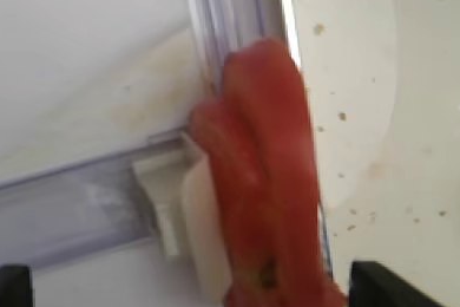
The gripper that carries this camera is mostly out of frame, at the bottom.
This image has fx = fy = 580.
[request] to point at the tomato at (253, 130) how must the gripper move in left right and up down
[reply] Right by 1 in, then up by 1 in.
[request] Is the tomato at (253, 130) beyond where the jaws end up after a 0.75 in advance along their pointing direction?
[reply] Yes.
